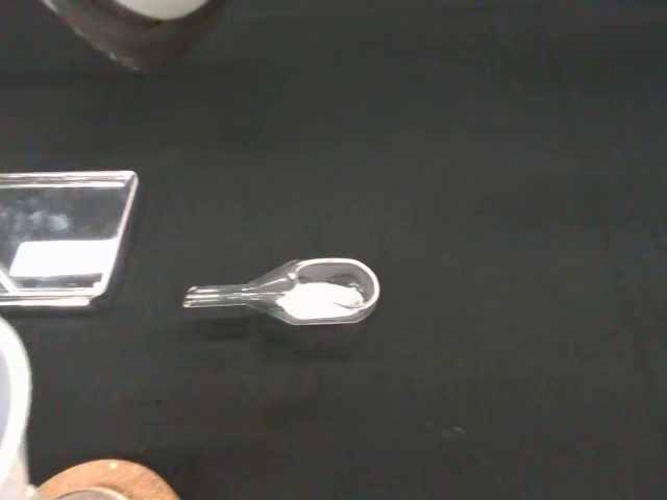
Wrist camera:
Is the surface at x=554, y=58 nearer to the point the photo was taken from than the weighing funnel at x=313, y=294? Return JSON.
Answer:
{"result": false}
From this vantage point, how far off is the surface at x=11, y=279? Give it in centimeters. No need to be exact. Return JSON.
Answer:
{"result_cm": 38}
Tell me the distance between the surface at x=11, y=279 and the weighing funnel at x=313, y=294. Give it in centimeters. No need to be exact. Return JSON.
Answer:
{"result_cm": 18}
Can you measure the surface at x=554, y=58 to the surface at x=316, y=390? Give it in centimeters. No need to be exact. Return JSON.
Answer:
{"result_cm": 32}
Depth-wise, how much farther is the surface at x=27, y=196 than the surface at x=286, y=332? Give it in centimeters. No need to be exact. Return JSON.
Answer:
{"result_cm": 7}
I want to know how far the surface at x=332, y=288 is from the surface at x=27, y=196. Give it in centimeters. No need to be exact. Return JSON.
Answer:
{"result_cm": 22}
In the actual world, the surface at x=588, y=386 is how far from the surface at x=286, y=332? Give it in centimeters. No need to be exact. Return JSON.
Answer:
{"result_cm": 16}
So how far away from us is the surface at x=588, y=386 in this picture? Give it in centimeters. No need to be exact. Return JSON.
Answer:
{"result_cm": 32}
